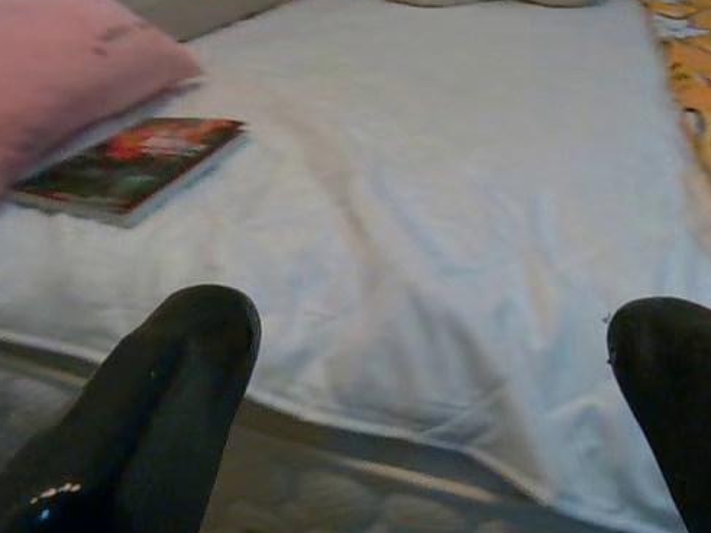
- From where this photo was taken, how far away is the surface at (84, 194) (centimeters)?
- 55.7 cm
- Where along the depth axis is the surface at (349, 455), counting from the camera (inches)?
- 16.2 in
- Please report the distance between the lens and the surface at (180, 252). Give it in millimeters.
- 497 mm
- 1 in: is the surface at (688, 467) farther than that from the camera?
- Yes
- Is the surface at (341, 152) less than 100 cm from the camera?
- Yes
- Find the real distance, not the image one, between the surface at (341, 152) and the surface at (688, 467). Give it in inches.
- 22.2 in
